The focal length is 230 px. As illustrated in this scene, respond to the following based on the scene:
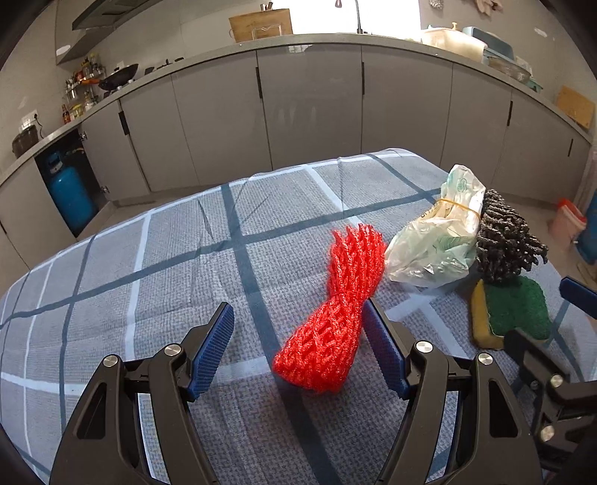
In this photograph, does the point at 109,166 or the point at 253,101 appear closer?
the point at 253,101

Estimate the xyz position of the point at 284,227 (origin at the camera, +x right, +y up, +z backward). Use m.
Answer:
(-0.010, 0.014, -0.201)

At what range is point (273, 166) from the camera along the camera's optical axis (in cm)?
107.6

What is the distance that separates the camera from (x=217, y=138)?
3.224ft

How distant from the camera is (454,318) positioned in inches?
4.99

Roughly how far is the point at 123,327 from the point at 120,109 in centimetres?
134.9

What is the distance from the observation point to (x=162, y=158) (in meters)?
1.065

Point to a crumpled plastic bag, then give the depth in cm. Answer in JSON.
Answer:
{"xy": [436, 238], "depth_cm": 13.3}

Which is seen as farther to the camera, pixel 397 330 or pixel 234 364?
pixel 234 364

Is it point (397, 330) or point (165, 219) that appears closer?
point (397, 330)

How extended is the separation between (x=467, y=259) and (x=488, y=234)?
0.090ft

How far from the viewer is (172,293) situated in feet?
0.516

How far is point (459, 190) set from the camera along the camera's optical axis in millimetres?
165

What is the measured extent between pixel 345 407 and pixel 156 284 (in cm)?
16.6

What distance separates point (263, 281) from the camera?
16.0 cm

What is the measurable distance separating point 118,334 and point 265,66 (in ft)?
3.287

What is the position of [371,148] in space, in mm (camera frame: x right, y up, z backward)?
(343, 439, -958)

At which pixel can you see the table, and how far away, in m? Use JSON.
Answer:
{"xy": [179, 269], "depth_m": 0.175}

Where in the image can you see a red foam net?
[335,317]

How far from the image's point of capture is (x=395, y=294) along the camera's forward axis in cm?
14.8
